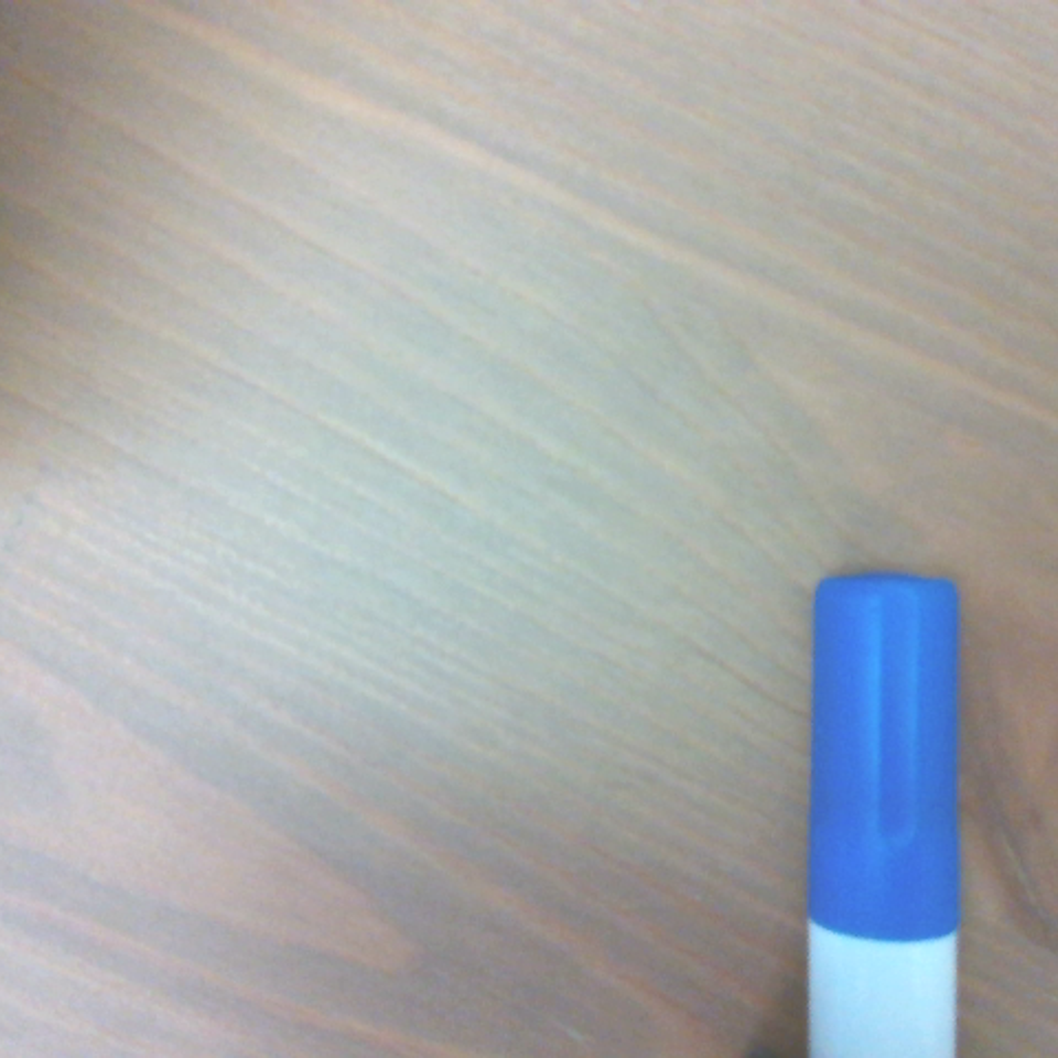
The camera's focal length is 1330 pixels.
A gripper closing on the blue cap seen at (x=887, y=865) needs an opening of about 14 mm.
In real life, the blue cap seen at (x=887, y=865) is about 37 mm long.
